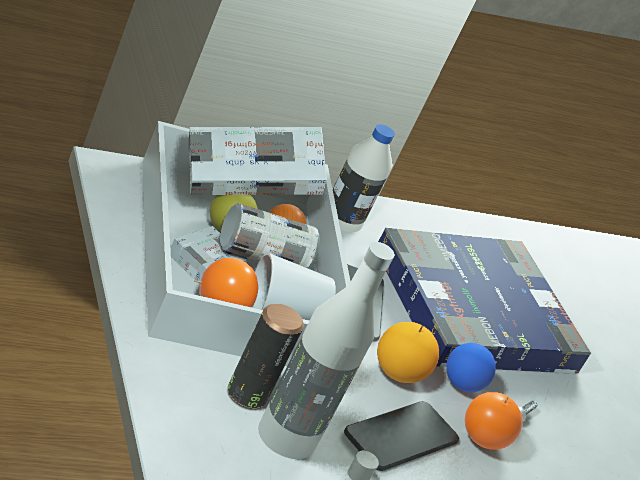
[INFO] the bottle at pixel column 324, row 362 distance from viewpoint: 6 feet
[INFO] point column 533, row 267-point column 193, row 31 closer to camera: Point column 533, row 267
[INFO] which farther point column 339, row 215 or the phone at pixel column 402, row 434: Point column 339, row 215
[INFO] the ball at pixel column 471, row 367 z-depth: 7 feet
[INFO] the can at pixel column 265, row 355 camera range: 6 feet
